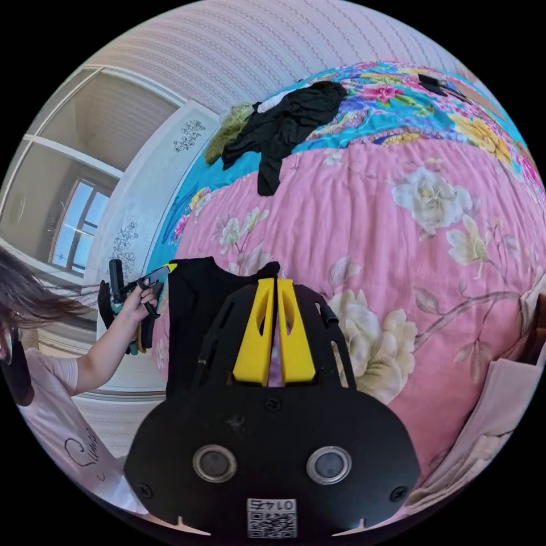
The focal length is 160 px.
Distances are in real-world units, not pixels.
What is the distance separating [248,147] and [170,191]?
3.119 feet

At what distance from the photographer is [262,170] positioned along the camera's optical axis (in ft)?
1.464

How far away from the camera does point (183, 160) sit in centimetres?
110.4

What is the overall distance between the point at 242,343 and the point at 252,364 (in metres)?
0.012

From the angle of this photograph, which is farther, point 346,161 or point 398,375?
point 346,161

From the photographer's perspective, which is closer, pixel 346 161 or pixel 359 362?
pixel 359 362

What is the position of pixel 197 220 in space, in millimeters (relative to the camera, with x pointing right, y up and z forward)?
(-345, 267, 679)

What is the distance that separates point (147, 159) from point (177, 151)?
28.6 cm

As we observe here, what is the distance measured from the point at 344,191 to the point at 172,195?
1430mm

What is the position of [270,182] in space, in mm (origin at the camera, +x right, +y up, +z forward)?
(-2, 264, 402)

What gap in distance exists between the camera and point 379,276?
20.7 cm

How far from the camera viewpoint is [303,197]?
326mm

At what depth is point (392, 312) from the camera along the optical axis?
0.606ft

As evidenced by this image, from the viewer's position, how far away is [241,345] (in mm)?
69

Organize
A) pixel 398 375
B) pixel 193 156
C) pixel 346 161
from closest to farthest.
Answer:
pixel 398 375
pixel 346 161
pixel 193 156

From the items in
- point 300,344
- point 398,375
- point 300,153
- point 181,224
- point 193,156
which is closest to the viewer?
point 300,344

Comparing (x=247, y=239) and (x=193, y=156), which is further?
(x=193, y=156)

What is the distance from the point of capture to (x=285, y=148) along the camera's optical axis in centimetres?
41.2

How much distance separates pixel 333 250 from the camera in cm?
26.2

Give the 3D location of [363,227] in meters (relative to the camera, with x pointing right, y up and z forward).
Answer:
(0.154, 0.084, 0.235)

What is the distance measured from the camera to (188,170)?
1.159 m

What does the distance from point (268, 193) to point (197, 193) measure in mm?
667

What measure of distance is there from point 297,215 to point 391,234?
0.190 metres
